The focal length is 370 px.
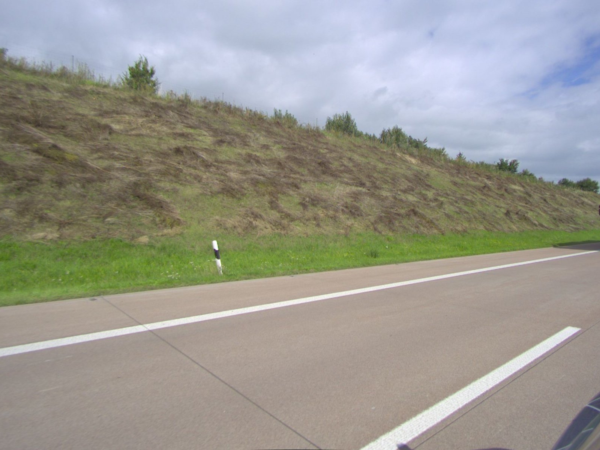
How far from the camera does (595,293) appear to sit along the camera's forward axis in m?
7.94

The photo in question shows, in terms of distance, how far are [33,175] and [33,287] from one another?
6.30 meters

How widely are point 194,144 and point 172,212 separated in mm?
7748

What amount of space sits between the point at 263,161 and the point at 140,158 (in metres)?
7.80

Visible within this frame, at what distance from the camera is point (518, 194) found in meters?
49.5

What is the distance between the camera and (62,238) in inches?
451

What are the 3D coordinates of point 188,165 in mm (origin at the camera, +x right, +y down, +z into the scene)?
(-5600, -2899, 18670)

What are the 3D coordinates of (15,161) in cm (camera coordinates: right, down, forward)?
(-1044, -227, 1360)

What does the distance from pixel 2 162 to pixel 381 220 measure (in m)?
18.5

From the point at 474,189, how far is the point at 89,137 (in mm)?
37822

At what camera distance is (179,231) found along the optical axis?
13997mm

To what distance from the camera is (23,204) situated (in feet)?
39.1

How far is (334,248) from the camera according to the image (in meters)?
17.1

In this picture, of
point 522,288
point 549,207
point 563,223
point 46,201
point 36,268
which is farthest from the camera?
point 549,207

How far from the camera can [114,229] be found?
12.8 meters

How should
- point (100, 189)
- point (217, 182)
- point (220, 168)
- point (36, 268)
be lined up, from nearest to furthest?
point (36, 268) < point (100, 189) < point (217, 182) < point (220, 168)

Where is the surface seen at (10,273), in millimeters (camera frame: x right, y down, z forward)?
(-7227, 1165, 9282)

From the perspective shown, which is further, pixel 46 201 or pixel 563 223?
pixel 563 223

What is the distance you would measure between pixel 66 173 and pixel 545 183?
8333 cm

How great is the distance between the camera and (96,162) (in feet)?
51.0

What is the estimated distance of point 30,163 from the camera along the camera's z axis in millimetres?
13710

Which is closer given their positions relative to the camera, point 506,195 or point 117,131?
point 117,131

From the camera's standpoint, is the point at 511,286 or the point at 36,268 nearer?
the point at 511,286
